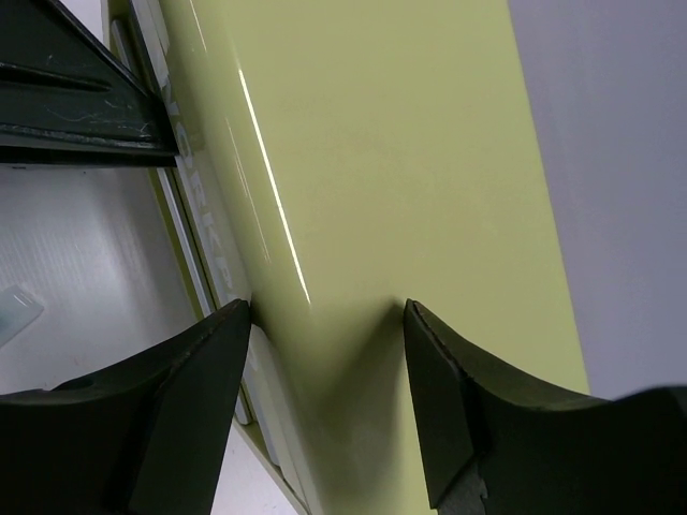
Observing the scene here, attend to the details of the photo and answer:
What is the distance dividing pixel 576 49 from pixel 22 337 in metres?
0.490

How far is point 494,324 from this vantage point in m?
0.172

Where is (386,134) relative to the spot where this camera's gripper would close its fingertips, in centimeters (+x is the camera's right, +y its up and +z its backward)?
(2.2, 6.3, -0.1)

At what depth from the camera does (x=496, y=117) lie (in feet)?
0.573

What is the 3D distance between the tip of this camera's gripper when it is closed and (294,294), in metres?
0.018

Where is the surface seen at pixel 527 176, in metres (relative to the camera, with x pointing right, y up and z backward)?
(0.080, 0.038, -0.183)

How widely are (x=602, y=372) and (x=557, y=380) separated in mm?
313

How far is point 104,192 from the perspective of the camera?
28.7 centimetres

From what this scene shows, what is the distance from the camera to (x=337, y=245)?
14.2 centimetres

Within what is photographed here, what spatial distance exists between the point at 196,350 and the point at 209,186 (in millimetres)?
70

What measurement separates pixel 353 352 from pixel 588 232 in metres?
0.362

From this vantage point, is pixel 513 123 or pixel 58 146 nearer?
pixel 58 146

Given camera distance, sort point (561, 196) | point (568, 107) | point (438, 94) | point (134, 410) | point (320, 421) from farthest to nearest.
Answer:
point (561, 196)
point (568, 107)
point (438, 94)
point (320, 421)
point (134, 410)

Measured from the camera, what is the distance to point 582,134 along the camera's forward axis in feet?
1.272

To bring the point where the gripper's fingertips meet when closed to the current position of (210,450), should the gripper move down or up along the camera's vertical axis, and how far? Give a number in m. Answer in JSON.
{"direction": "down", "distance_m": 0.032}

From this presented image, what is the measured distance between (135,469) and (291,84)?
0.374ft

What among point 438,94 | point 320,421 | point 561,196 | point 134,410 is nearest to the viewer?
point 134,410

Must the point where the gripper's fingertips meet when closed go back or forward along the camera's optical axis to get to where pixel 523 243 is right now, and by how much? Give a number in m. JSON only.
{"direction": "forward", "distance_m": 0.032}

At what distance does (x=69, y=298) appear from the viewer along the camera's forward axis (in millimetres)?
276

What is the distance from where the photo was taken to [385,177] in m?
0.150

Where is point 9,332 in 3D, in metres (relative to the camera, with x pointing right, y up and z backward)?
(-0.211, -0.043, -0.261)

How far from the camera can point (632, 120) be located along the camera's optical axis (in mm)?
378

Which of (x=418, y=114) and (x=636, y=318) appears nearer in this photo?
(x=418, y=114)

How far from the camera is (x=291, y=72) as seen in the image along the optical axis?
13.4cm

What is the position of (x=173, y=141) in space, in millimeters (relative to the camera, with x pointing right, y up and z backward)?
(-70, 50, -171)

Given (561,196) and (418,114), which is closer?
(418,114)
